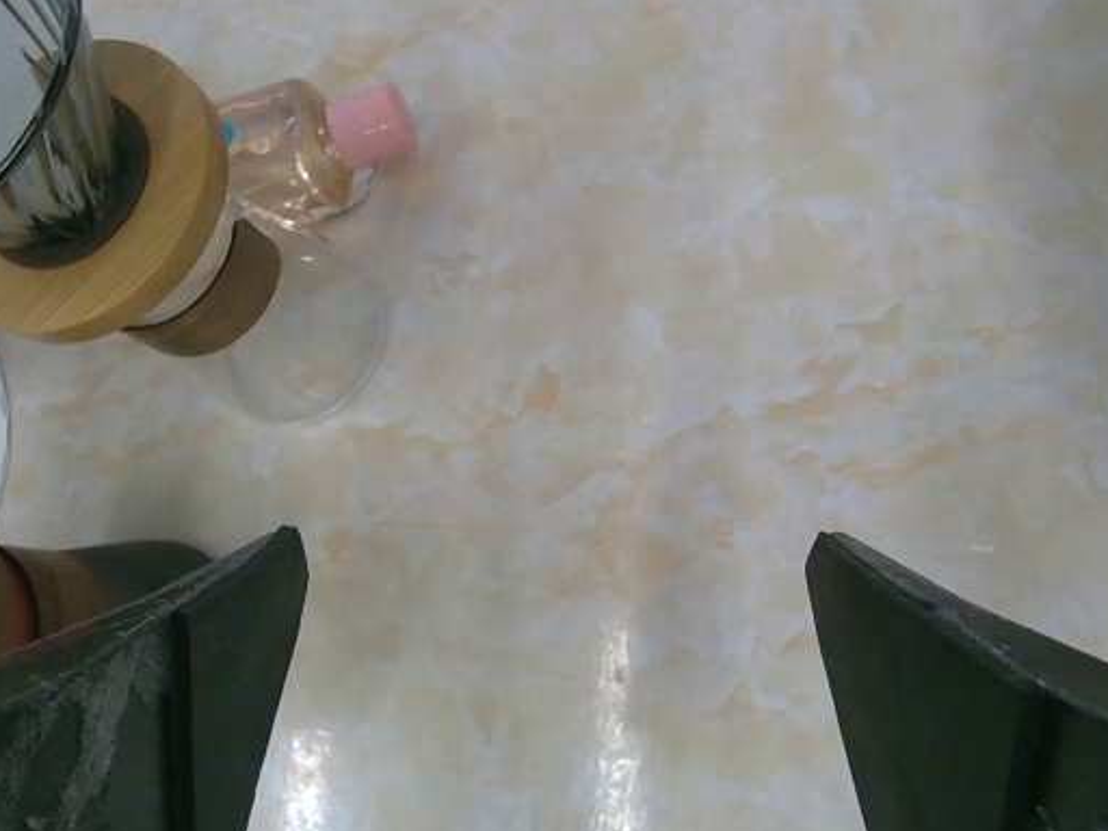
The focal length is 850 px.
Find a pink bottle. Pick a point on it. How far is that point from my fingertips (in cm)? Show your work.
Where the fingertips would meet: pixel (556, 550), depth ≈ 14.9 cm
Pink bottle: pixel (306, 148), depth ≈ 37.0 cm
Forward = object depth - fingertip depth = 37.0 - 14.9 = 22.1 cm
Right of the fingertips ≈ -11.5 cm
Down from the fingertips ≈ -14.6 cm
Total distance = sqrt(forward^2 + right^2 + down^2) = sqrt(22.1^2 + (-11.5)^2 + (-14.6)^2) = 28.9 cm
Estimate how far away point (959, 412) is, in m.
0.328
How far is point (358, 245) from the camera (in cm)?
40.4
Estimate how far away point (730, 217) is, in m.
0.367
